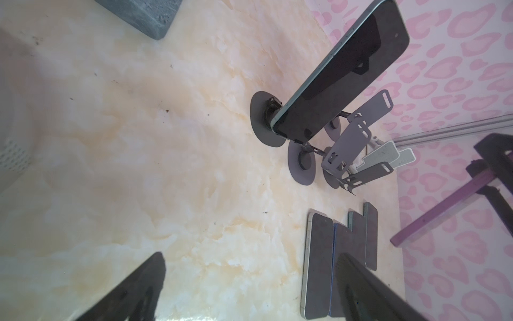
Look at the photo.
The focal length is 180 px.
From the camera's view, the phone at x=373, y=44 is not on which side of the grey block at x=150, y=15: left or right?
Left

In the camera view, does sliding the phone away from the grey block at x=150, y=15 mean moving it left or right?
Right

